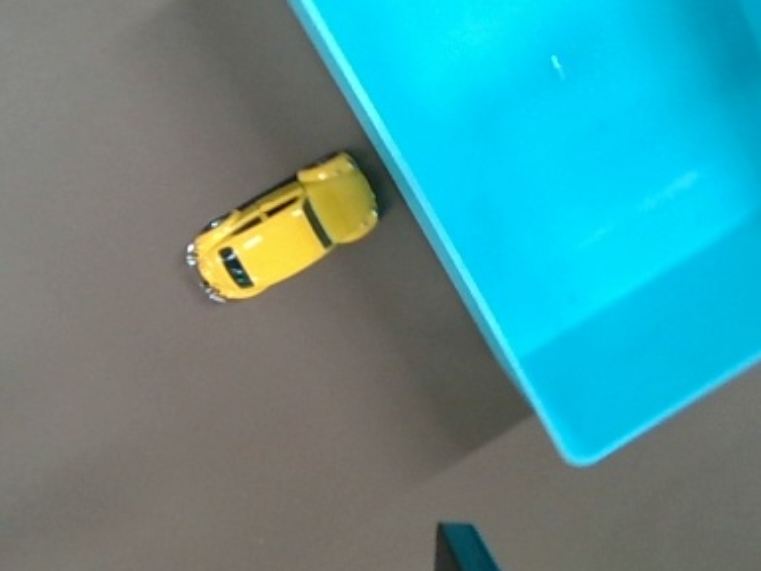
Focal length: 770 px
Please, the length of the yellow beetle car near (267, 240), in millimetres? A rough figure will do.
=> 107
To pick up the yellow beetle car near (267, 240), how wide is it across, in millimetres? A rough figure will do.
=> 48
